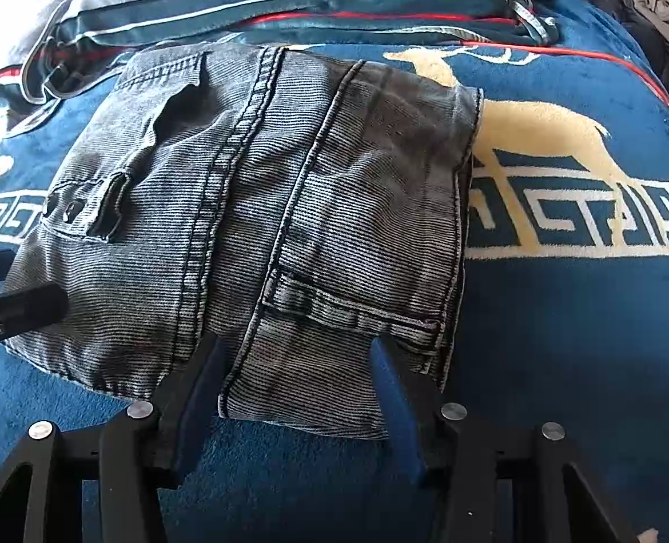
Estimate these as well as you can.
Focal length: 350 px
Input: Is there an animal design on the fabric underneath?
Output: Yes, a tan animal design is on it.
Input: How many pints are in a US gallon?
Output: 8 pints
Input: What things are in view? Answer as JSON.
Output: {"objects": ["folded grey-black garment", "blue blanket with a tan animal design", "dark fabric item with red and white trim", "black gripper fingers"]}
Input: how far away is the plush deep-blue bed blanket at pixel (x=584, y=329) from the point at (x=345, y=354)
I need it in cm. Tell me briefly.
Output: Roughly 11.2 cm.
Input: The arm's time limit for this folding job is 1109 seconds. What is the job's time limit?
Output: The time limit is 1109 seconds.
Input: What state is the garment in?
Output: Folded, lying flat
